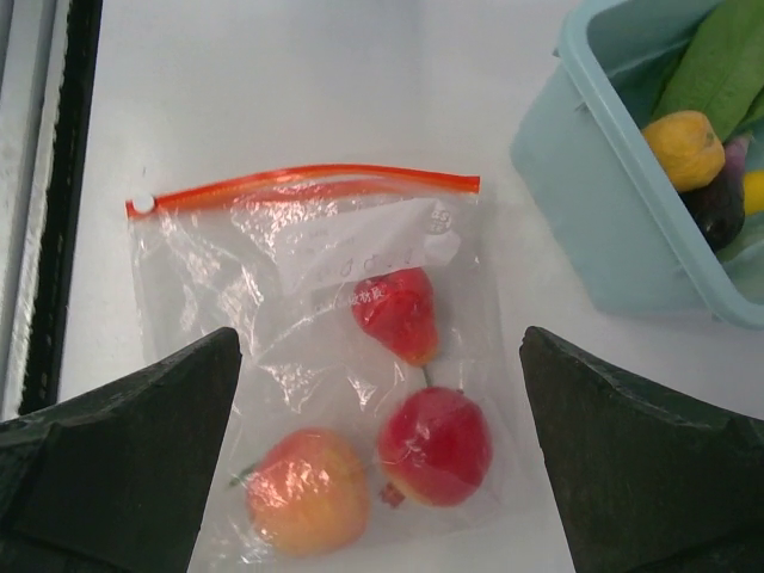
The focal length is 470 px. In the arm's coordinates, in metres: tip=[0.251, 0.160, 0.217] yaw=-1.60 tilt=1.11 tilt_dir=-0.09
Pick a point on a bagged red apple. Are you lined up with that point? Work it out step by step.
Bagged red apple: at (367, 436)
Going straight down, the gripper lands at: (346, 366)
Error right in the picture ~ 0.012 m
Error up in the picture ~ -0.047 m
Picture right, in the arm's axes = (cos(yaw), sin(yaw)) = (cos(-1.60), sin(-1.60)) = (-0.029, -1.000)
Picture up, in the arm's axes = (-sin(yaw), cos(yaw)) = (1.000, -0.029)
Move = error right * picture right + error up * picture up = 0.012 * (-0.029, -1.000) + (-0.047) * (1.000, -0.029) = (-0.047, -0.011) m
New position = tip + move = (0.251, 0.160) + (-0.047, -0.011) = (0.204, 0.149) m
Length of the move = sqrt((-0.047)**2 + (-0.011)**2) = 0.048 m
Lined up (within 0.02 m)? 0.048 >= 0.02, so no
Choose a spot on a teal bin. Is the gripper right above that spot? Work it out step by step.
Teal bin: at (640, 256)
Going straight down, the gripper lands at: (346, 366)
Error right in the picture ~ 0.183 m
Error up in the picture ~ 0.066 m
Picture right, in the arm's axes = (cos(yaw), sin(yaw)) = (cos(-1.60), sin(-1.60)) = (-0.029, -1.000)
Picture up, in the arm's axes = (-sin(yaw), cos(yaw)) = (1.000, -0.029)
Move = error right * picture right + error up * picture up = 0.183 * (-0.029, -1.000) + 0.066 * (1.000, -0.029) = (0.061, -0.185) m
New position = tip + move = (0.251, 0.160) + (0.061, -0.185) = (0.312, -0.025) m
Length of the move = sqrt(0.061**2 + (-0.185)**2) = 0.195 m
Lined up (within 0.02 m)? 0.195 >= 0.02, so no
